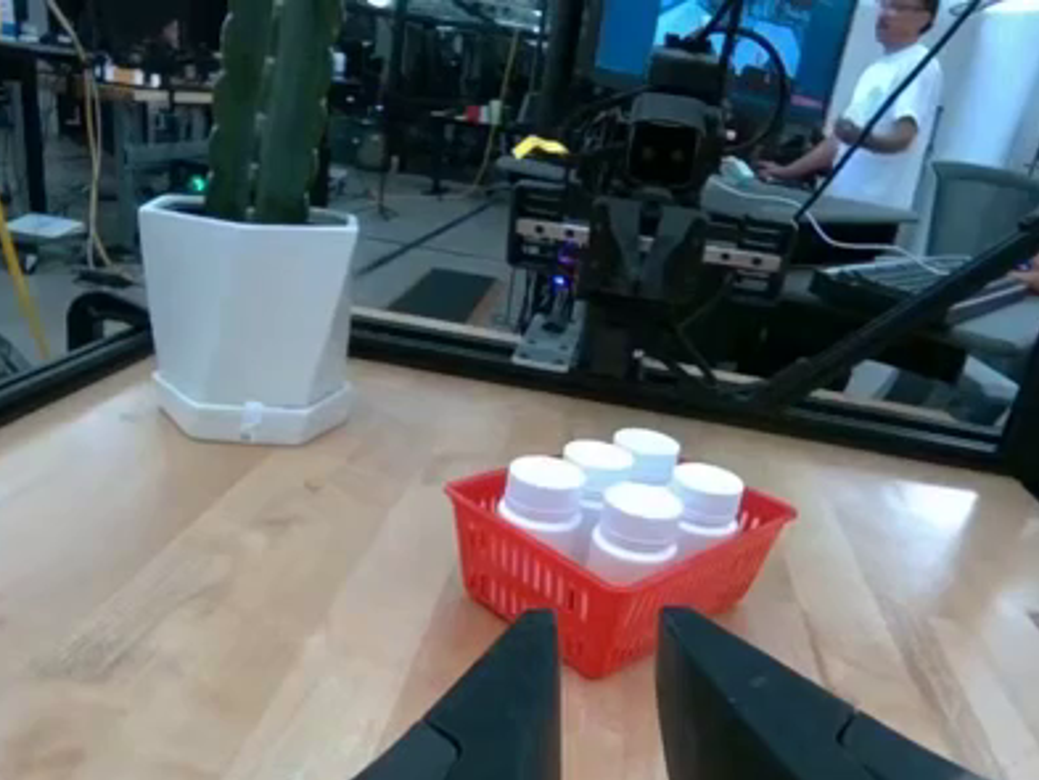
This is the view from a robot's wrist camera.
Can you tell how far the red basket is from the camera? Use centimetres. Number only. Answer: 38.5
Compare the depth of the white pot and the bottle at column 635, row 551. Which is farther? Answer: white pot
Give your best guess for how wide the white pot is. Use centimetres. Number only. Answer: 12.3
